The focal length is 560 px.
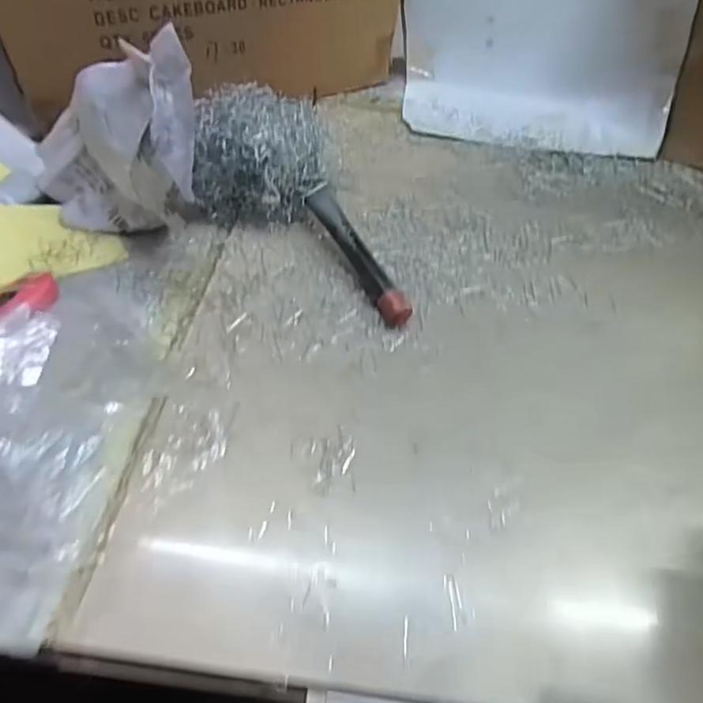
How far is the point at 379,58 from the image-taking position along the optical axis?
2.928 feet

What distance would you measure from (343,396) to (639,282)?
39.2cm

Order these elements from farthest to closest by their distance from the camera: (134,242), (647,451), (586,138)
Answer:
1. (586,138)
2. (134,242)
3. (647,451)

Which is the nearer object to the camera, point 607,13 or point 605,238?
point 605,238

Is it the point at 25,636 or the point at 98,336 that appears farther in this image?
the point at 98,336

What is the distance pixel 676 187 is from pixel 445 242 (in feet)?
1.262

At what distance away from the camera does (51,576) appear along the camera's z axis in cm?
40.6

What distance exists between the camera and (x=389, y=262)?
0.650 m

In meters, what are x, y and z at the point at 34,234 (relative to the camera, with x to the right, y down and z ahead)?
(-0.359, -0.132, 0.635)

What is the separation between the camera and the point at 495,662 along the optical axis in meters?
0.385

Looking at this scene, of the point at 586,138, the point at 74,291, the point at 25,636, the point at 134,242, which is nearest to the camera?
the point at 25,636

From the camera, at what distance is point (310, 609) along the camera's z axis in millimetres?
399

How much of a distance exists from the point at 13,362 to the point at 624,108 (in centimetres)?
88.6

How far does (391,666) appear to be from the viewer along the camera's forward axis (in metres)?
0.381

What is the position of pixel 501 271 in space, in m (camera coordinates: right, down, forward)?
(0.176, -0.094, 0.653)

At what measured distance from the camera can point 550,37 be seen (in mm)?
863

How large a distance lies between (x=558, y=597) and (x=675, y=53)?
782 mm

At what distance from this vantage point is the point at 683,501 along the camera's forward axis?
1.550 feet

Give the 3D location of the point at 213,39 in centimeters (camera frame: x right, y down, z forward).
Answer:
(-18.9, -42.8, 76.7)

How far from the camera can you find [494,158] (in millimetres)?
819

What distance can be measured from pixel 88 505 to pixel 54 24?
582mm

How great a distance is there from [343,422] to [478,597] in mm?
177

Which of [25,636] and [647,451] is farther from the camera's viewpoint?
[647,451]
